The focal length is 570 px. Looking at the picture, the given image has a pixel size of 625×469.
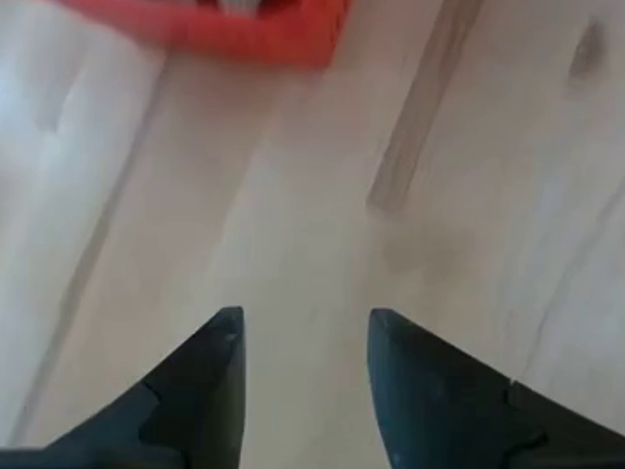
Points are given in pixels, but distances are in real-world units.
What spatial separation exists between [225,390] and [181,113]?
0.155 m

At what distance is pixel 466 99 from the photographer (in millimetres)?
186

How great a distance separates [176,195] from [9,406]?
104 mm

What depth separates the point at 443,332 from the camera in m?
0.176

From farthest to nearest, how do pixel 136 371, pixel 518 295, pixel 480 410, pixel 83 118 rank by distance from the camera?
pixel 83 118, pixel 136 371, pixel 518 295, pixel 480 410

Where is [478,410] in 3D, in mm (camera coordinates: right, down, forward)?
(19, 21, 69)

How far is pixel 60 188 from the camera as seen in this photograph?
0.716 ft

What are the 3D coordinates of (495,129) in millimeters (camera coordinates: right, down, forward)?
(56, -33, 183)

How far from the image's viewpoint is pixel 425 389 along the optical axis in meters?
0.079

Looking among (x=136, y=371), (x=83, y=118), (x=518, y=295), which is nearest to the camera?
(x=518, y=295)

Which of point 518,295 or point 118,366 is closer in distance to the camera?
point 518,295

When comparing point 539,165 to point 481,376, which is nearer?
point 481,376

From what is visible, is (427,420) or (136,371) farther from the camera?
(136,371)

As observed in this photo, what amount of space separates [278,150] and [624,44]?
0.110 metres

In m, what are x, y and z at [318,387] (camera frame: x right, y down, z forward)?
(0.001, 0.048, 0.181)

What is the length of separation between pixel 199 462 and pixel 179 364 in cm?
1.9

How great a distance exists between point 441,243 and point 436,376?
107mm

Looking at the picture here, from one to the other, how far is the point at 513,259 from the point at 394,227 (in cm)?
3.6

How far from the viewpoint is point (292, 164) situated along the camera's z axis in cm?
19.7

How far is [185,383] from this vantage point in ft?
0.236

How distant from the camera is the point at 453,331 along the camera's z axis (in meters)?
0.175

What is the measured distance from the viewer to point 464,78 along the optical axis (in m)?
0.188

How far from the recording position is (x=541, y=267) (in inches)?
6.79
